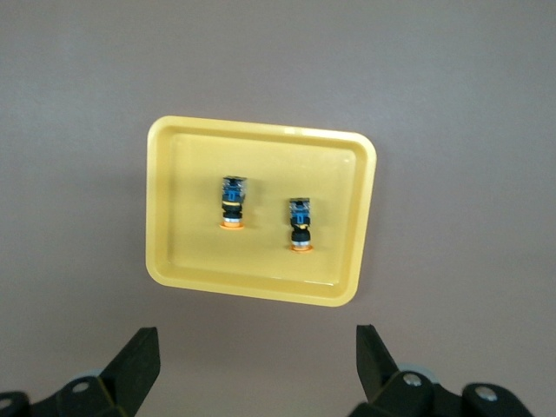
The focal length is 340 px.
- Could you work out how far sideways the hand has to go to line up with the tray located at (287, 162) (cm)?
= 2.5 right
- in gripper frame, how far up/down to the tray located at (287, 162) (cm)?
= 9.0 up
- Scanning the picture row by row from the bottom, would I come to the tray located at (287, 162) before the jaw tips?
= no
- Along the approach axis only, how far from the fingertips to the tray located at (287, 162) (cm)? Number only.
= 35.7
